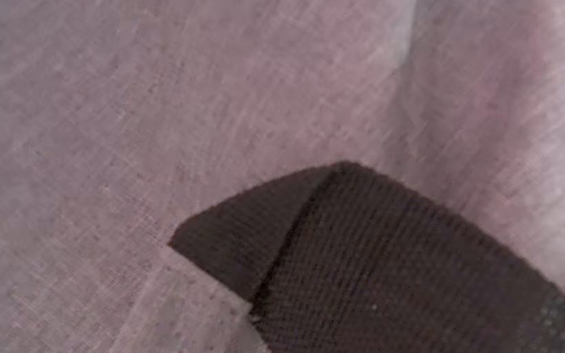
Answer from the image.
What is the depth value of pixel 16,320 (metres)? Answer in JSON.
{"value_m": 0.093}
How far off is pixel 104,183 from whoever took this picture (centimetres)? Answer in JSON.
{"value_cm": 9.5}
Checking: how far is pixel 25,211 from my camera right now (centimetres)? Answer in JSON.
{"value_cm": 9.4}
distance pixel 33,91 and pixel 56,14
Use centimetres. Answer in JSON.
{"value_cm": 1.4}
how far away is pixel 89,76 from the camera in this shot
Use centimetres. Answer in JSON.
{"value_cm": 9.7}
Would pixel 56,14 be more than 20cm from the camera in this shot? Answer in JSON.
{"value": false}
